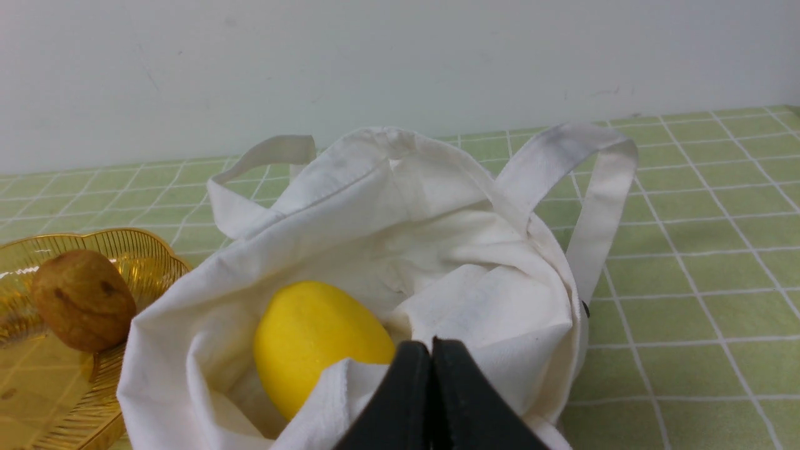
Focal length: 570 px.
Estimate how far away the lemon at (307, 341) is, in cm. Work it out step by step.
Actual size: about 6.2 cm
Edge pixels: (257, 370), (366, 308)
Apparent size = sqrt((366 - 257)^2 + (370 - 308)^2) = 125 px
Distance from the camera = focal length * actual size / apparent size = 570 * 6.2 / 125 = 28.3 cm
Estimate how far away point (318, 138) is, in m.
0.63
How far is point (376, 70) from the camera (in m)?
0.57
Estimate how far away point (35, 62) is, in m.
0.58
